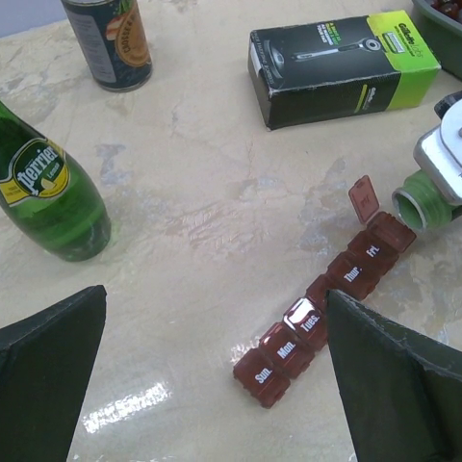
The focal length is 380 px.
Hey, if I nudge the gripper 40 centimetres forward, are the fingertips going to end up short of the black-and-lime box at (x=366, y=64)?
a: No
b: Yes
a

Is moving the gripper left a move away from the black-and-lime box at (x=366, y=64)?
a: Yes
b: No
a

